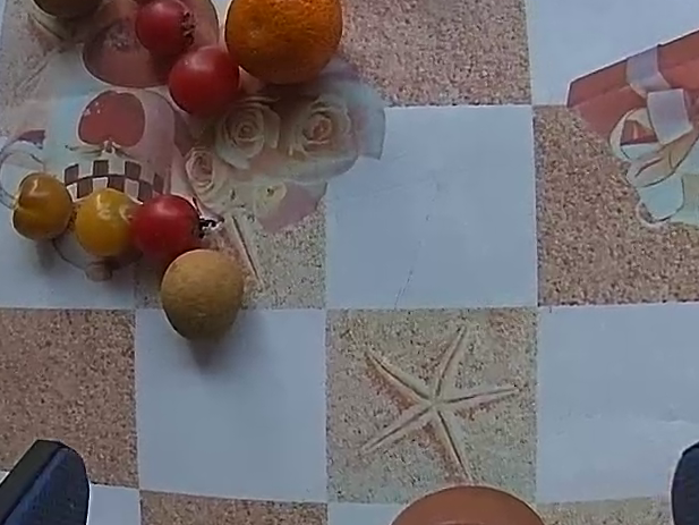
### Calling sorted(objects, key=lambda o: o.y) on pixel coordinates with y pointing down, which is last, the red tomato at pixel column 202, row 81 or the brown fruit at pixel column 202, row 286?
The brown fruit

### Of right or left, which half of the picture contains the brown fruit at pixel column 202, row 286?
Left

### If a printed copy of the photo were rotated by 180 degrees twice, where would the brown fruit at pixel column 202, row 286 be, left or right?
Left

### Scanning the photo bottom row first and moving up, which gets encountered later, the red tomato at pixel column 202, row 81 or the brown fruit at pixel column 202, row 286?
The red tomato

